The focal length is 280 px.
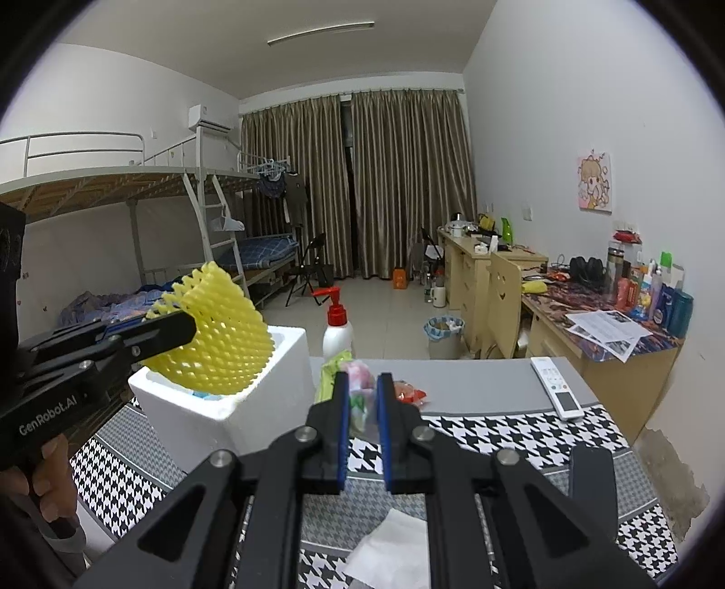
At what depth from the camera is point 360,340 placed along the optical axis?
2253 millimetres

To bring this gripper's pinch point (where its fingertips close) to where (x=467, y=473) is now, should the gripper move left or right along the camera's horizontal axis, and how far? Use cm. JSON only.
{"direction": "right", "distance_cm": 2.7}

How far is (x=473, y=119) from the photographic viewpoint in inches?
111.20

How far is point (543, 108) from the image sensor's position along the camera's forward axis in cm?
121.6

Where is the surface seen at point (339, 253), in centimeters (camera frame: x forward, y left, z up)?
(391.5, 33.2, 78.2)

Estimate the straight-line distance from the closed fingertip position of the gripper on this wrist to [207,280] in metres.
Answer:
0.100

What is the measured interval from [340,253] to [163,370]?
3881 mm

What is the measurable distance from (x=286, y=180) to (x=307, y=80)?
1842 mm

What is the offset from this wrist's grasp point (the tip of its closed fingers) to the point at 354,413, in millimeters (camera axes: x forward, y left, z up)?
(-18, 5, -8)

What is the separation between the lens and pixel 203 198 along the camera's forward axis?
68.30 inches

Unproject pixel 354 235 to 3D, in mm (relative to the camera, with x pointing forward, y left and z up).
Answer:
(4007, 123, 1081)

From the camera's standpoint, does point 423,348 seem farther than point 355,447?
Yes

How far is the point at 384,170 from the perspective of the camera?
134.19 inches

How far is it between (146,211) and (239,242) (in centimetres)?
155.7

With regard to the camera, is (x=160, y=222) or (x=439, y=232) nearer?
(x=160, y=222)

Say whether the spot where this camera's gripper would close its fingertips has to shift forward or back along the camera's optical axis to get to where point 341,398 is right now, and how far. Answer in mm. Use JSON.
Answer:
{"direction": "back", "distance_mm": 31}

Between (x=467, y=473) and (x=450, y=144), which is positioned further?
(x=450, y=144)

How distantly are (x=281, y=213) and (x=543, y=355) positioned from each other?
382.6cm

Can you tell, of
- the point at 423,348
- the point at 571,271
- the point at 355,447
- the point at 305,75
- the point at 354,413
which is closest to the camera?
the point at 354,413

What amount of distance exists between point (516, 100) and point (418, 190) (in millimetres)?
1992

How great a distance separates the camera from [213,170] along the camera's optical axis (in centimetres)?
181.6

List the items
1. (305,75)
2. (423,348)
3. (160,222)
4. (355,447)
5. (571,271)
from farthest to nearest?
(305,75), (160,222), (423,348), (571,271), (355,447)

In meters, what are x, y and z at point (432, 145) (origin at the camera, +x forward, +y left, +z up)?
(3.206, -0.945, 2.201)

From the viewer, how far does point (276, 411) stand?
0.900 ft

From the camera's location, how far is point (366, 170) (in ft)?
11.319

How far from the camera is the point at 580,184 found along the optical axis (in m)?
1.067

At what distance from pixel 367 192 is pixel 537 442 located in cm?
370.1
